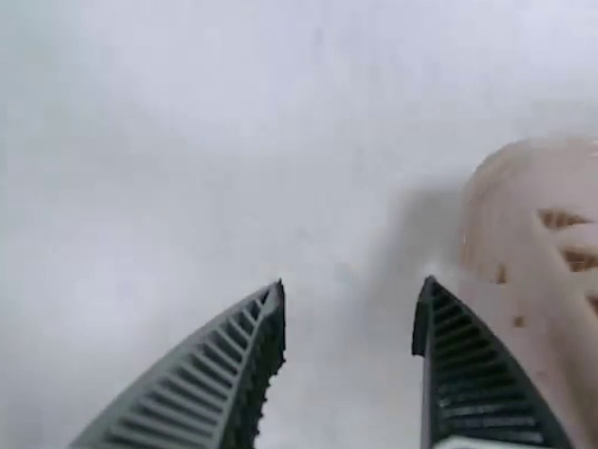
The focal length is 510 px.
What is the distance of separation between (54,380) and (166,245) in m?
0.075

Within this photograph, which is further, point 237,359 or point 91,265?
point 91,265

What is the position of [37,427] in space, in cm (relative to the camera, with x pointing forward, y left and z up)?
(21.4, 10.7, -8.3)

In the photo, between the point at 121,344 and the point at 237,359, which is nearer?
the point at 237,359

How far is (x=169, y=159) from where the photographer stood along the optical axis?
7.10 inches

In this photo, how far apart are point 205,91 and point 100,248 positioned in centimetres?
7.0

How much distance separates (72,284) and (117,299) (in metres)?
0.018

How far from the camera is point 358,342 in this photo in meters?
0.194

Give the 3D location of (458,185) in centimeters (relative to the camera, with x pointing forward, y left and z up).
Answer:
(17.4, -5.5, 1.3)

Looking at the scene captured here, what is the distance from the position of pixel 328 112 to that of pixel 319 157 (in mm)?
16

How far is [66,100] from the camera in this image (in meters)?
0.179

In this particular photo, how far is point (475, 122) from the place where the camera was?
16.8 cm

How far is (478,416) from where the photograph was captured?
0.084 meters

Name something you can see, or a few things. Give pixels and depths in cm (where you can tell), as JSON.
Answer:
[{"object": "table", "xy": [179, 107], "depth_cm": 17.5}, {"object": "basket", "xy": [585, 265]}]

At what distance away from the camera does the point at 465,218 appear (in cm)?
17.2

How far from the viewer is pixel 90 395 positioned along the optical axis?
0.681 ft

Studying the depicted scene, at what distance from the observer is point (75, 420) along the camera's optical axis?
0.212 metres
